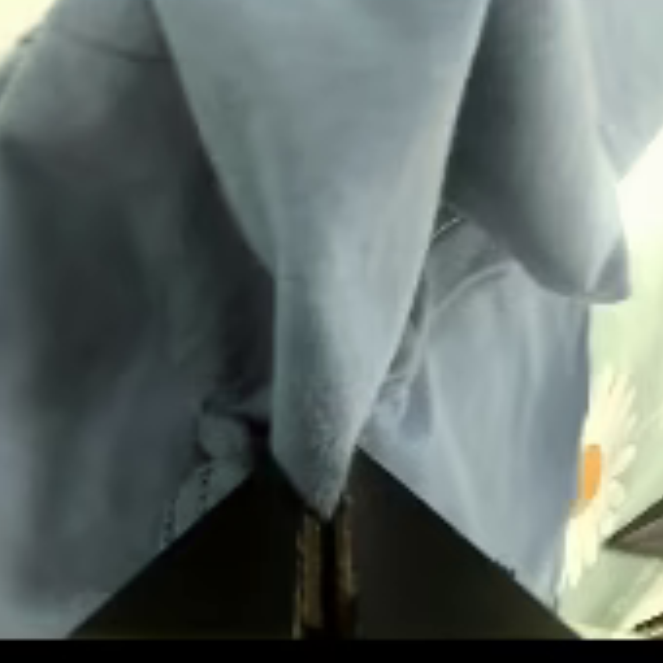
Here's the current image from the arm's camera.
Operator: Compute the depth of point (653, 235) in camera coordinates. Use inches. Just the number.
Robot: 18.6
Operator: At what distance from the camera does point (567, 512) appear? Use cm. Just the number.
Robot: 45.2
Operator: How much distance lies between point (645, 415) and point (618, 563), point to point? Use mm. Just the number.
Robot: 86
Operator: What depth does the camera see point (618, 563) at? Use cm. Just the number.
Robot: 52.6
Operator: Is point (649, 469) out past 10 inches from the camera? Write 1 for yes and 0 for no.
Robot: 1
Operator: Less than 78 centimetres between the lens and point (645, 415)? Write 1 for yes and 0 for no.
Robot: 1
